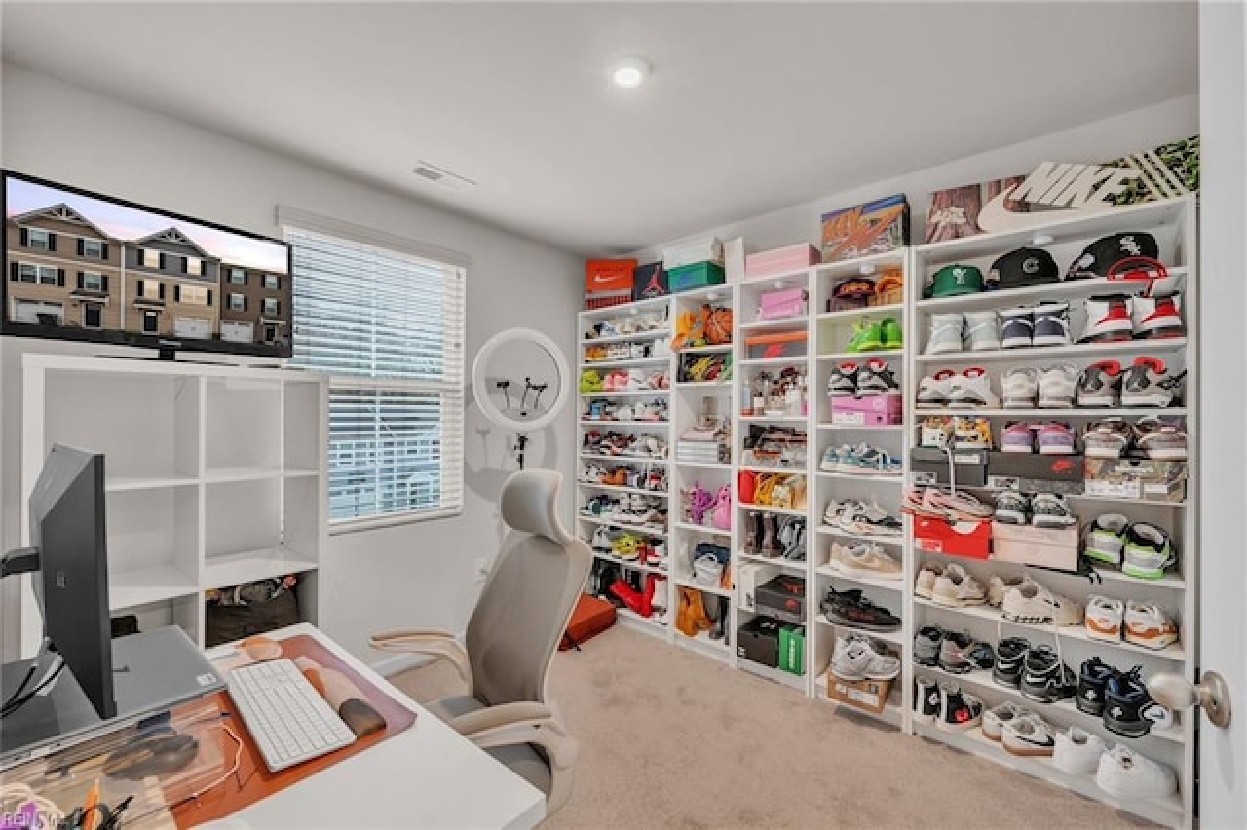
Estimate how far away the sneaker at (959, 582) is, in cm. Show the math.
Opposite edges: (931, 591), (987, 590)
True span across the line of sight ≈ 24.0 cm
Span in the image = √((987 − 931)² + (591 − 590)²) = 56 px
Focal length ≈ 520 px
Distance from the camera = focal length × true span ÷ span in the image = 520 × 24.0 ÷ 56 = 222.9 cm
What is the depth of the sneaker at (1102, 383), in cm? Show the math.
Opposite edges: (1100, 360), (1100, 407)
True span across the line of sight ≈ 18.0 cm
Span in the image = 407 − 360 = 47 px
Distance from the camera = focal length × true span ÷ span in the image = 520 × 18.0 ÷ 47 = 199.1 cm
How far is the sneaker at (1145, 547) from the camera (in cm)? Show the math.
Opposite edges: (1148, 522), (1148, 579)
True span across the line of sight ≈ 20.4 cm
Span in the image = 579 − 522 = 57 px
Distance from the camera = focal length × true span ÷ span in the image = 520 × 20.4 ÷ 57 = 186.1 cm
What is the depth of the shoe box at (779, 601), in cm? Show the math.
Opposite edges: (754, 598), (805, 598)
True span across the line of sight ≈ 27.6 cm
Span in the image = 805 − 754 = 51 px
Distance from the camera = focal length × true span ÷ span in the image = 520 × 27.6 ÷ 51 = 281.4 cm
